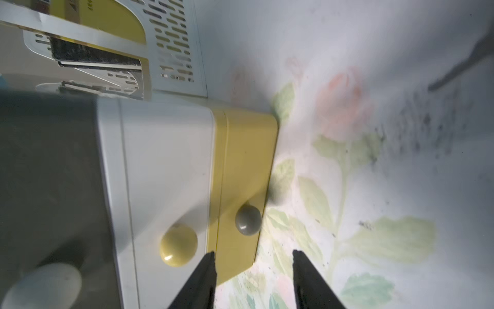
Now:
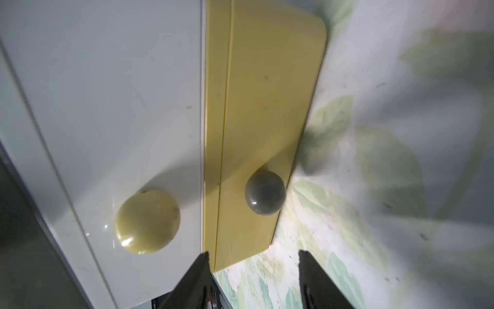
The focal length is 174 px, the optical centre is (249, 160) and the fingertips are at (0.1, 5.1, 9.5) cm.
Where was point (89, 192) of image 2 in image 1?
[144, 230]
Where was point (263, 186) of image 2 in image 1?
[246, 215]
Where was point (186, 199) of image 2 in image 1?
[199, 229]
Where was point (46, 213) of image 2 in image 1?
[118, 245]
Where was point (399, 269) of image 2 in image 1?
[327, 257]
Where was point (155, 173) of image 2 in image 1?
[181, 214]
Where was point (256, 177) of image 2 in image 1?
[242, 210]
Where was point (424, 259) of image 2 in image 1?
[336, 248]
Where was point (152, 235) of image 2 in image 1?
[184, 253]
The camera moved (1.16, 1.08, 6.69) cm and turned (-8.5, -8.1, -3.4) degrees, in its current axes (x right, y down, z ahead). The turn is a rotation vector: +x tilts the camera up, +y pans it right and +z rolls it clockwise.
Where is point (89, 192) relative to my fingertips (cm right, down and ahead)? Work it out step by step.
In image 1: (144, 230)
Lens distortion: small
Corrected for the turn = (144, 230) rotated by (8.5, 8.1, 3.4) degrees = (176, 193)
Shift in x = 176 - 89 = 87 px
Pixels from centre = 176 - 249 = -73 px
Depth = (focal length * move right - pixels from centre * move ahead) / shift = (174 * 1.16 - (-73) * 6.69) / 87 = (201.84 - (-488.37)) / 87 = 690.21 / 87 = 7.9 cm
Right of the camera = (x - centre x) * depth / focal length = (89 - 249) * 7.9 / 174 = -7.3 cm
Down from the camera = (y - centre y) * depth / focal length = (192 - 160) * 7.9 / 174 = 1.5 cm
From the fingertips = (right, down, depth) - fingertips = (-7.3, 1.5, 7.9) - (0.1, 5.1, 9.5) = (-7.4, -3.6, -1.6) cm
Would the fingertips close on that exact spot? no
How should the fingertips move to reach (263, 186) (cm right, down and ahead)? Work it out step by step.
In image 1: (246, 215)
Lens distortion: small
Corrected for the turn = (246, 215) rotated by (8.5, 8.1, 3.4) degrees = (268, 188)
Shift in x = 268 - 263 = 5 px, too small to triangulate
Depth ≈ 11.5 cm
Right of the camera = (x - centre x) * depth / focal length = (263 - 249) * 11.5 / 174 = 0.9 cm
Down from the camera = (y - centre y) * depth / focal length = (186 - 160) * 11.5 / 174 = 1.7 cm
From the fingertips = (right, down, depth) - fingertips = (0.9, 1.7, 11.5) - (0.1, 5.1, 9.5) = (0.8, -3.4, 2.0) cm
Would the fingertips close on that exact spot? no
